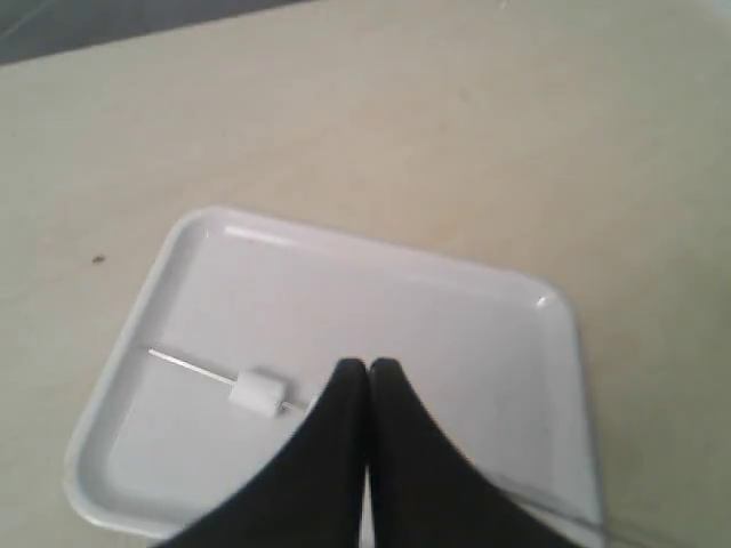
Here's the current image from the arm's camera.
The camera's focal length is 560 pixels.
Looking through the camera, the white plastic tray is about 13.5 inches away.
